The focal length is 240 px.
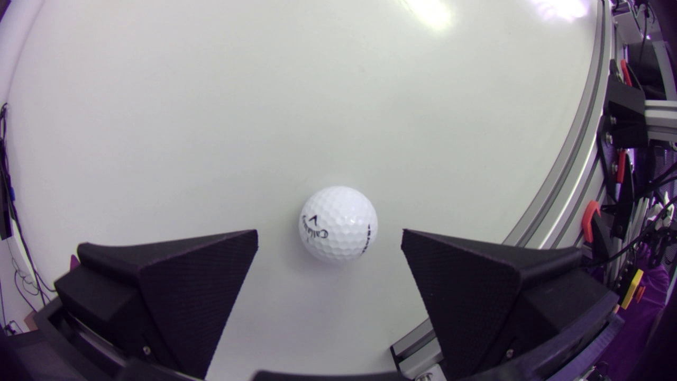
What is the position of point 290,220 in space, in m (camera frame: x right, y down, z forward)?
(-0.024, 0.031, 0.153)

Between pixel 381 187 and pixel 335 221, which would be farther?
pixel 381 187

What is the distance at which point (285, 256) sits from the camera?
0.513ft

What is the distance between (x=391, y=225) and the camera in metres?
0.15

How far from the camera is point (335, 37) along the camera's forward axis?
0.454 feet

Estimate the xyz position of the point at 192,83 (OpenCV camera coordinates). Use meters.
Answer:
(-0.094, -0.062, 0.140)

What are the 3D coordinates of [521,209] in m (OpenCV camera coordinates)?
(0.169, 0.032, 0.158)

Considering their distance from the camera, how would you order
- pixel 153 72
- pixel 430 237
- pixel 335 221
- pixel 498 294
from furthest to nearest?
pixel 153 72 → pixel 335 221 → pixel 430 237 → pixel 498 294

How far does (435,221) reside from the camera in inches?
6.13

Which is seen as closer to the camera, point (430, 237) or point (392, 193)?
point (430, 237)

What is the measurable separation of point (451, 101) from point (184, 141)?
187 mm

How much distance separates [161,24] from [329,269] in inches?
9.21

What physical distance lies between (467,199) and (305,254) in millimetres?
123

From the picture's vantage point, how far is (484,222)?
0.16m

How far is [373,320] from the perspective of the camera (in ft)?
0.55

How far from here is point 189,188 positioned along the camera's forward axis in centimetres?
14.9

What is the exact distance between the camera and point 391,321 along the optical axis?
167 millimetres

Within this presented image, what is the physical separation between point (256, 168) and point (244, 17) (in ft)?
0.35

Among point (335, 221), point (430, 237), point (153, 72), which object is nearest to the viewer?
point (430, 237)

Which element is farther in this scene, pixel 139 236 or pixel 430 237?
pixel 139 236

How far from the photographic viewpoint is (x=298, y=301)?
16.2 centimetres

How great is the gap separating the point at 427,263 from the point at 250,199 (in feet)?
0.37

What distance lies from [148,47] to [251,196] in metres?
0.15
